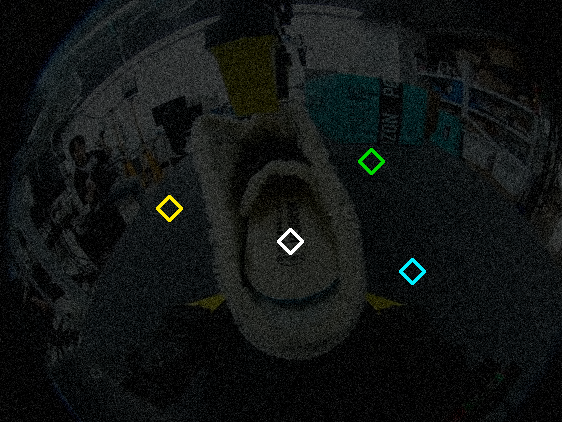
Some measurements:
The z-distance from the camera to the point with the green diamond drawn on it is 0.27 m.
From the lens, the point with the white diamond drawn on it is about 0.11 m away.
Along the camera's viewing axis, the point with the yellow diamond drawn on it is 0.22 m out.
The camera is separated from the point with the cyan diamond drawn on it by 0.12 m.
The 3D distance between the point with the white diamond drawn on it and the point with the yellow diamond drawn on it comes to 0.21 m.
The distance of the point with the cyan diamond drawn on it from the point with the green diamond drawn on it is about 0.21 m.
